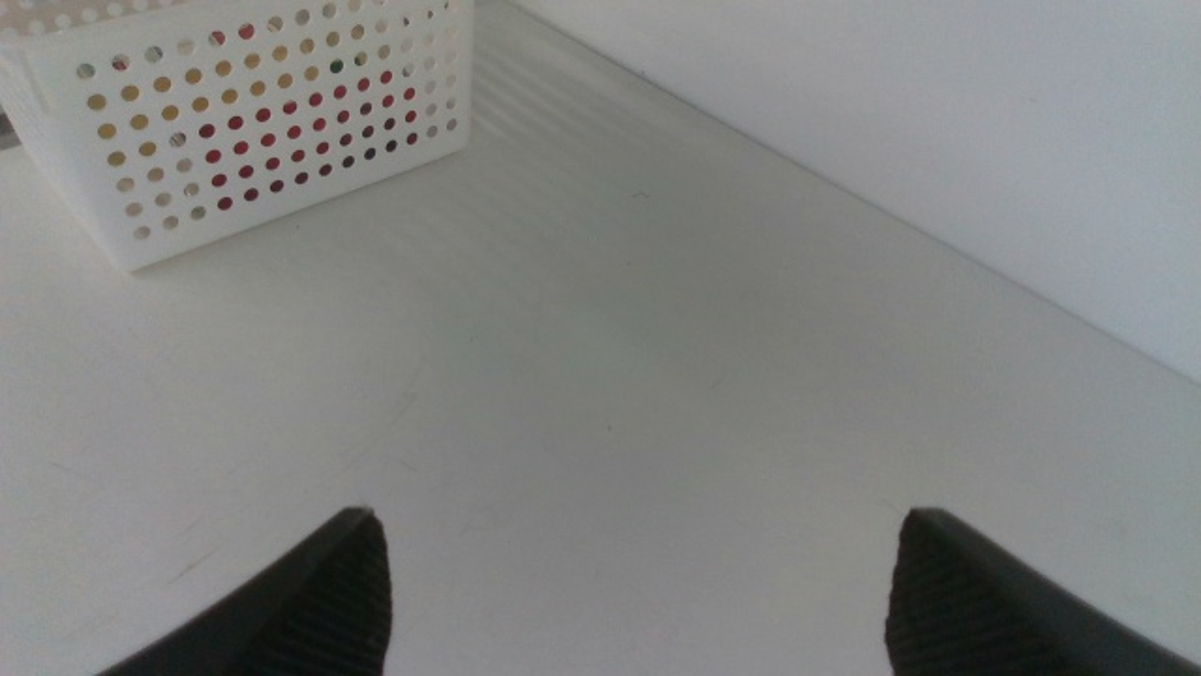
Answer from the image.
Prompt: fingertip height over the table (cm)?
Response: 22.8cm

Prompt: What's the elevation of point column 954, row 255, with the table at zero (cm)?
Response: 0.0cm

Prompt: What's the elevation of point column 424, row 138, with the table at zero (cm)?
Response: 2.1cm

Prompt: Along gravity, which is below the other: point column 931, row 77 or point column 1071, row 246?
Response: Point column 1071, row 246

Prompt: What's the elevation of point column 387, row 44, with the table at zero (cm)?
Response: 9.4cm

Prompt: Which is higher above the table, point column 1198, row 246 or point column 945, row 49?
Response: Point column 945, row 49

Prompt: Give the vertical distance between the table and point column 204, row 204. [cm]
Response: 3.6cm

